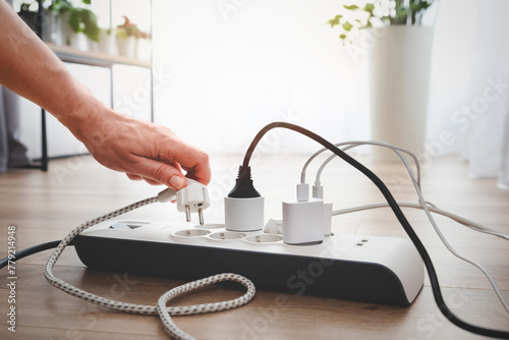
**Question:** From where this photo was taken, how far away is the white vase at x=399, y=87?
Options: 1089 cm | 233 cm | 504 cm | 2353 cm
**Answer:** 233 cm

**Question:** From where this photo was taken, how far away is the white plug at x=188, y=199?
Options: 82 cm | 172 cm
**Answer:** 82 cm

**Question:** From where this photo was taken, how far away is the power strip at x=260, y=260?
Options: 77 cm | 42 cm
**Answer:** 77 cm

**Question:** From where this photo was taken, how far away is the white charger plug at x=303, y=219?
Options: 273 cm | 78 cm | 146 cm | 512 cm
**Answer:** 78 cm

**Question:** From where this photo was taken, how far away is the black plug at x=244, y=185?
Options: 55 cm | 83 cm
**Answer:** 83 cm

